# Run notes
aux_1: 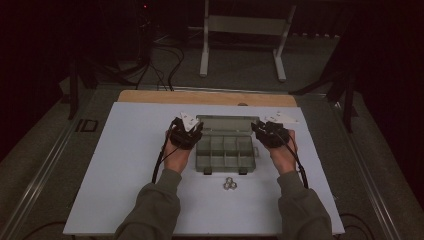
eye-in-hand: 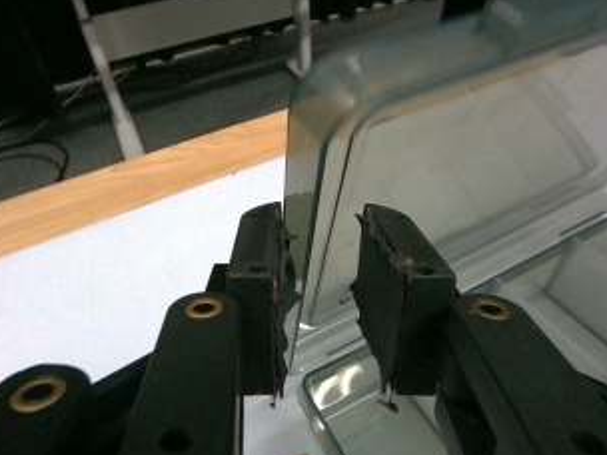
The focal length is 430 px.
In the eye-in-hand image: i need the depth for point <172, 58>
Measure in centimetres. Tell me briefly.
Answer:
197 centimetres.
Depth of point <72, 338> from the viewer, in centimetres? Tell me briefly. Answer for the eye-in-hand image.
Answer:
Looks like 23 centimetres.
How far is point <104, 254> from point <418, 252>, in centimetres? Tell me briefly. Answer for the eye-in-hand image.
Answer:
Estimated: 24 centimetres.
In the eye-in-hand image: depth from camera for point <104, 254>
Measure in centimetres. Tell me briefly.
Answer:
The depth is 27 centimetres.
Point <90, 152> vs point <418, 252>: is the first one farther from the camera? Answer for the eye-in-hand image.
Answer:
Yes
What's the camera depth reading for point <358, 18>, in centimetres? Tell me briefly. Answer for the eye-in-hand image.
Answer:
I'd estimate 217 centimetres.
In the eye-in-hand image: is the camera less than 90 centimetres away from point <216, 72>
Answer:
No
